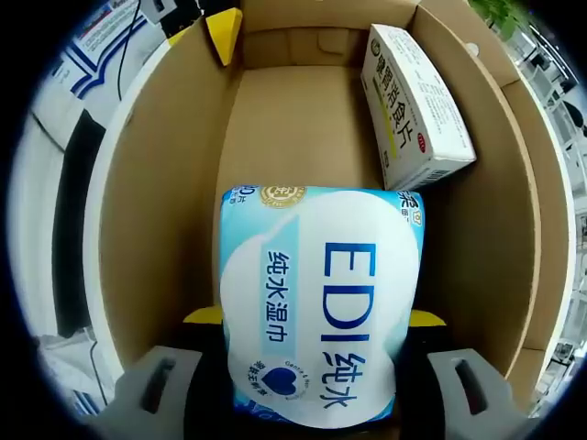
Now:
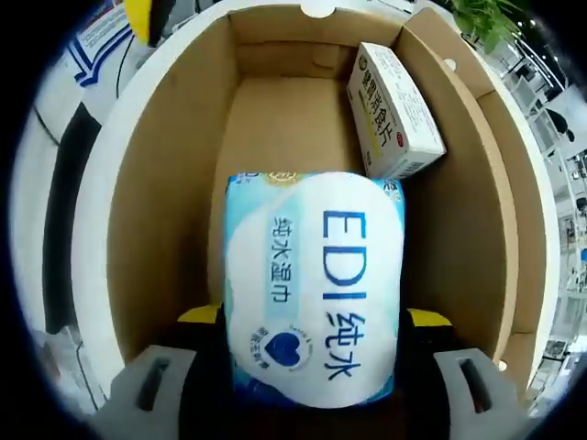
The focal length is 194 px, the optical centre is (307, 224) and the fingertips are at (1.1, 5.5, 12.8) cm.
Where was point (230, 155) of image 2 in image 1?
[231, 159]
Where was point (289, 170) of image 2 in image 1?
[290, 184]
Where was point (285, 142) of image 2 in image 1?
[292, 141]
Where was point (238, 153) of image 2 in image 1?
[240, 156]
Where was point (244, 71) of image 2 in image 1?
[246, 62]
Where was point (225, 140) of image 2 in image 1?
[227, 137]
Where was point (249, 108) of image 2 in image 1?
[251, 104]
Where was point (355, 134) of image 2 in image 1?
[371, 129]
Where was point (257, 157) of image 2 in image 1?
[260, 160]
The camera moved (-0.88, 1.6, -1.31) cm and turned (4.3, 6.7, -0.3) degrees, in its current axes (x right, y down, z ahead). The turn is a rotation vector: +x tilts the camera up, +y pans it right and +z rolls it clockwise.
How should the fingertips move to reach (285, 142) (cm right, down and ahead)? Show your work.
Same point in image 1: (292, 141)
Lens distortion: small
Without the rotation = (292, 141) rotated by (-4.3, -6.7, 0.3) degrees = (270, 156)
Shift in x = 270 - 285 = -15 px
Pixels from centre = 270 - 307 = -37 px
Depth = (focal length × move right - pixels from centre × move ahead) / shift = (194 × (-0.88) - (-37) × (-1.31)) / (-15) = (-170.72 - 48.47) / (-15) = -219.19 / (-15) = 14.6 cm
Right of the camera ≈ -1.8 cm
Down from the camera ≈ -6.6 cm
From the fingertips = (right, down, depth) - fingertips = (-1.8, -6.6, 14.6) - (1.1, 5.5, 12.8) = (-2.9, -12.1, 1.8) cm
If I closed now, would that point be between the fingertips? no
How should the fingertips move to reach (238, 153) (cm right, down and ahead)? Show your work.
Same point in image 1: (240, 156)
Lens distortion: small
Without the rotation = (240, 156) rotated by (-4.3, -6.7, 0.3) degrees = (216, 169)
Shift in x = 216 - 238 = -22 px
Pixels from centre = 216 - 307 = -91 px
Depth = (focal length × move right - pixels from centre × move ahead) / shift = (194 × (-0.88) - (-91) × (-1.31)) / (-22) = (-170.72 - 119.21) / (-22) = -289.93 / (-22) = 13.2 cm
Right of the camera ≈ -5.1 cm
Down from the camera ≈ -5.3 cm
From the fingertips = (right, down, depth) - fingertips = (-5.1, -5.3, 13.2) - (1.1, 5.5, 12.8) = (-6.2, -10.8, 0.4) cm
If I closed now, would that point be between the fingertips? no
